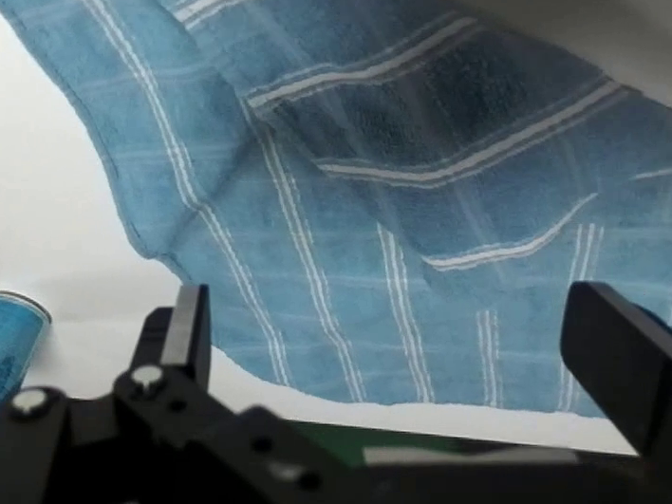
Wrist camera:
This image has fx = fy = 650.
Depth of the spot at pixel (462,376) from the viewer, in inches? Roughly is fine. About 22 in from the camera.
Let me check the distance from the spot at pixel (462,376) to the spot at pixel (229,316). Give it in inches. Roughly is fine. Looks like 8 in.
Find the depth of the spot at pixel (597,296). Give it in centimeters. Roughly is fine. Depth: 16 cm.
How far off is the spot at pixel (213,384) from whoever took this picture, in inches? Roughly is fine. Estimated at 26 in.
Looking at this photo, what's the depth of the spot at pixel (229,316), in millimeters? Maybe 532 mm.
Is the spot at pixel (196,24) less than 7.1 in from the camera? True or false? False
